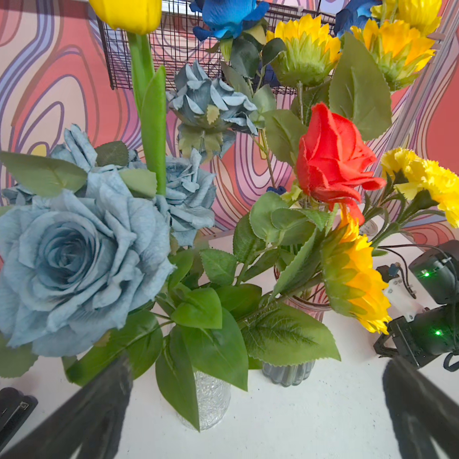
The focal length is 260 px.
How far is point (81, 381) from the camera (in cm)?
15.4
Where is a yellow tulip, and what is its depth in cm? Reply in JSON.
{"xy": [135, 16], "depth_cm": 13.4}
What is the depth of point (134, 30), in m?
0.139
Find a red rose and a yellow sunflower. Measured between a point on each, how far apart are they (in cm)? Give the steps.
Red rose: at (334, 157), depth: about 16.9 cm
Yellow sunflower: at (355, 284), depth: about 17.2 cm
Gap across the image: about 8.1 cm
Depth gap = 17.2 - 16.9 = 0.3 cm
Total distance = sqrt(gap across the image^2 + depth gap^2) = sqrt(8.1^2 + 0.3^2) = 8.1 cm
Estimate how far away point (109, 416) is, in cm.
8.3
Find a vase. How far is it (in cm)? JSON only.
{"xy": [217, 402], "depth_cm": 34.3}
